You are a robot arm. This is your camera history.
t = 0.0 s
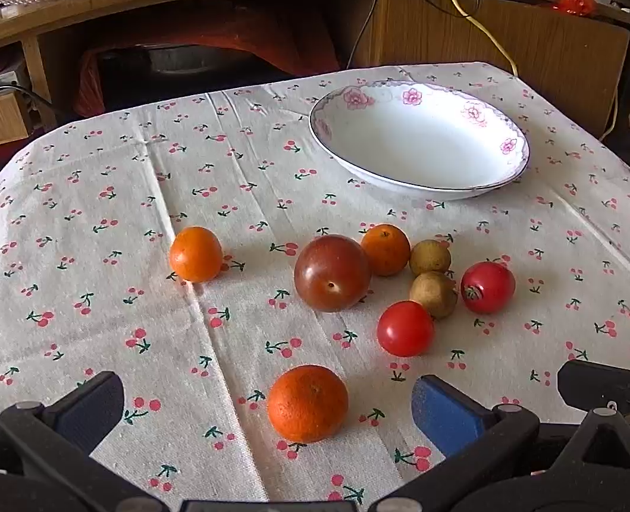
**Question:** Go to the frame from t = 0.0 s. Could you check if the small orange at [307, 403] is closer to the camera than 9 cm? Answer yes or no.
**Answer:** no

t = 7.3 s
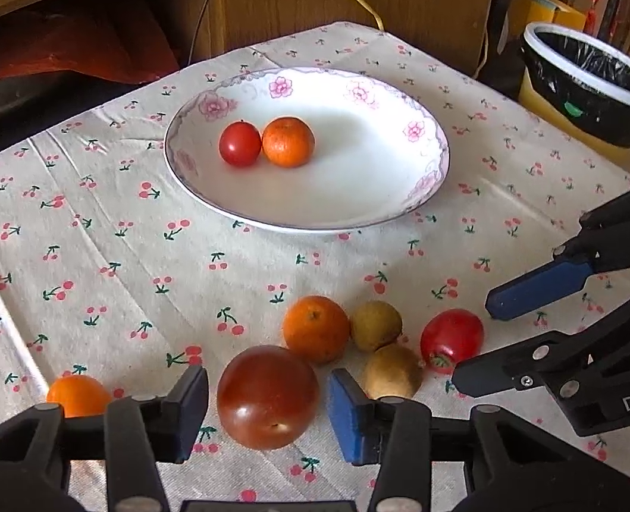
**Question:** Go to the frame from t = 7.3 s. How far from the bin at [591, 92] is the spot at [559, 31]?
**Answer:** 22.1 cm

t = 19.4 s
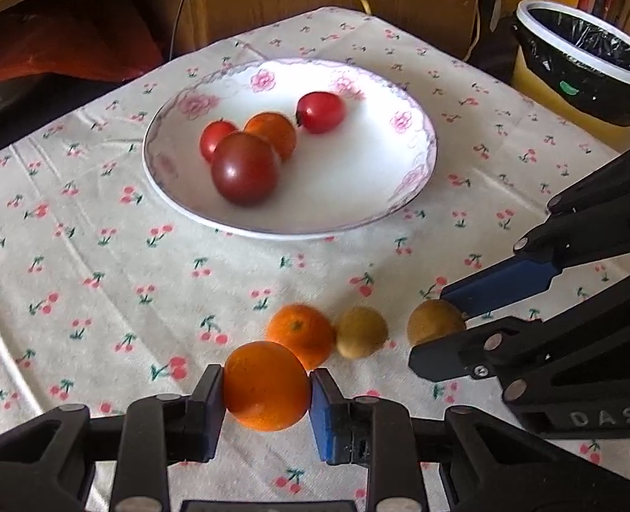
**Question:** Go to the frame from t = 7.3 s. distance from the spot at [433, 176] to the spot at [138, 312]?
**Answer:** 18.6 cm

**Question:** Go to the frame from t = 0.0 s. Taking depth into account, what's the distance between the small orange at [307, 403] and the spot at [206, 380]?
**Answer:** 6.0 cm

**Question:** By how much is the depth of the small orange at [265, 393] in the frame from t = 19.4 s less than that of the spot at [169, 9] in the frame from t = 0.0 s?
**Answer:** 37.3 cm

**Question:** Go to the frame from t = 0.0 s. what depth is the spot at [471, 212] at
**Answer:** 31.8 cm

